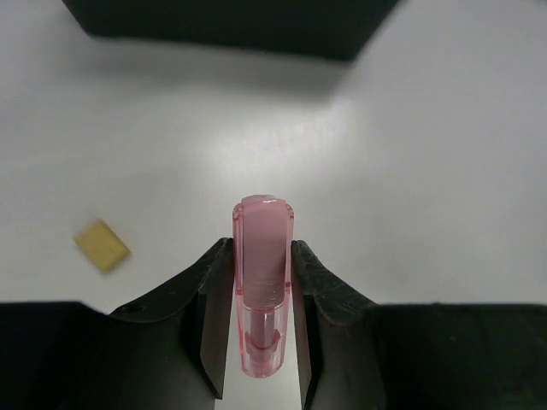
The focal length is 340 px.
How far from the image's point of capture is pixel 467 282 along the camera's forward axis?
0.934ft

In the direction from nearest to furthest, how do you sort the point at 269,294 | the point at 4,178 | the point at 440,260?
the point at 269,294
the point at 4,178
the point at 440,260

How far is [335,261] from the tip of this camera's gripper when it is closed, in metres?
0.134

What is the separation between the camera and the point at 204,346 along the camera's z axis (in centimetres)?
8.0

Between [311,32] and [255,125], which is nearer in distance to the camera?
[311,32]

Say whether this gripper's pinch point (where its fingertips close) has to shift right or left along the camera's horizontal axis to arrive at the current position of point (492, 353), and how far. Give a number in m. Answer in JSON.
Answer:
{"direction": "right", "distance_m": 0.026}

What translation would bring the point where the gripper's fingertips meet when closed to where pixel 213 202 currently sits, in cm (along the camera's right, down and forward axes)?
(-4.3, -2.2, 11.2)

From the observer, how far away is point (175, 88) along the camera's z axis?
0.877 feet

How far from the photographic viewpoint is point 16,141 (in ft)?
0.804

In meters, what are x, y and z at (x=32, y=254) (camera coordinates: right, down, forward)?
(-0.175, 0.032, 0.237)

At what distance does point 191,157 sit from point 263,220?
0.142 m

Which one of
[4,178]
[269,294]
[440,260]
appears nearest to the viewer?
[269,294]

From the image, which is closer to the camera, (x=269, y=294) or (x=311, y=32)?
(x=269, y=294)

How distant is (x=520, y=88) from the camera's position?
0.316m

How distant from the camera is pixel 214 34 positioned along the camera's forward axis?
0.253 meters

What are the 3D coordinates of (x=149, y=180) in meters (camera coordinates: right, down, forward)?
(-0.097, -0.022, 0.256)

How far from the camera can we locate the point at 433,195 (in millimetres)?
290

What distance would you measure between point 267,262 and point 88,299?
0.546 ft

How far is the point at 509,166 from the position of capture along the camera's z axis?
0.305 metres

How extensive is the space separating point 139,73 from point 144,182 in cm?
8.8

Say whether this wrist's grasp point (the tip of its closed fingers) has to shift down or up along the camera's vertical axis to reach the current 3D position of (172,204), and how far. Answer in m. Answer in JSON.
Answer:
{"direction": "up", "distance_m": 0.020}

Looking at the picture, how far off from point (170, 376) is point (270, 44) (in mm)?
260

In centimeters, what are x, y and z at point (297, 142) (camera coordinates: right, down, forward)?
(1.7, -5.6, 27.7)

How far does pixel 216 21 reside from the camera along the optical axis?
0.237 meters

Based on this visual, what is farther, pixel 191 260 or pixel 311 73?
pixel 311 73

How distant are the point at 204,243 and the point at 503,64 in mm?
324

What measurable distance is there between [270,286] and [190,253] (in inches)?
4.84
